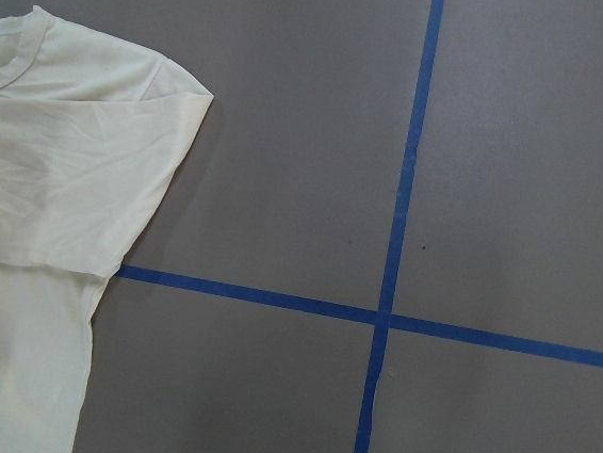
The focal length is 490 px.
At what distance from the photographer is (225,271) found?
376 mm

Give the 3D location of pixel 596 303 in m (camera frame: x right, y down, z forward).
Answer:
(0.207, 0.054, 0.340)

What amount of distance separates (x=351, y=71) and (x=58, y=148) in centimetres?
24.9

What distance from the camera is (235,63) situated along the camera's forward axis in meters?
0.41

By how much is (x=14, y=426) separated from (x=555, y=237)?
16.62 inches

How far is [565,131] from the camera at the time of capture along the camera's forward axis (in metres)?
0.37

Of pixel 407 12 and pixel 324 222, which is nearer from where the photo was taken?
pixel 324 222

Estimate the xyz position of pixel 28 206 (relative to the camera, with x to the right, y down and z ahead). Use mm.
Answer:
(-221, -16, 405)

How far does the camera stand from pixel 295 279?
1.208ft

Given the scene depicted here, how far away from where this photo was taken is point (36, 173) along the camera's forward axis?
0.41m

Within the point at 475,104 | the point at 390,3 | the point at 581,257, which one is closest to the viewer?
the point at 581,257

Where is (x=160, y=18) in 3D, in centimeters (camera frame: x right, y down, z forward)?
(-12.1, -17.8, 42.9)

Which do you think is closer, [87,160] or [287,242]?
[287,242]

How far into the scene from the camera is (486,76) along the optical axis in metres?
0.38

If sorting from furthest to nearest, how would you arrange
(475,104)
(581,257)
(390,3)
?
(390,3) > (475,104) > (581,257)

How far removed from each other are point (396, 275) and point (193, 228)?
0.526 feet

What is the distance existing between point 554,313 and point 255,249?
0.725 feet

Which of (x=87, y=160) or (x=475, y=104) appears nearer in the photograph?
(x=475, y=104)

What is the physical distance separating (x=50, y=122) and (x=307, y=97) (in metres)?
0.22

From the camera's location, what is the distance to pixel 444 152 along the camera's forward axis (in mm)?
374

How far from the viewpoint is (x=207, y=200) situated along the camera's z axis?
1.279ft

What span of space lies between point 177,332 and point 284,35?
0.831 ft

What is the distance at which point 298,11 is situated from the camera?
0.41m
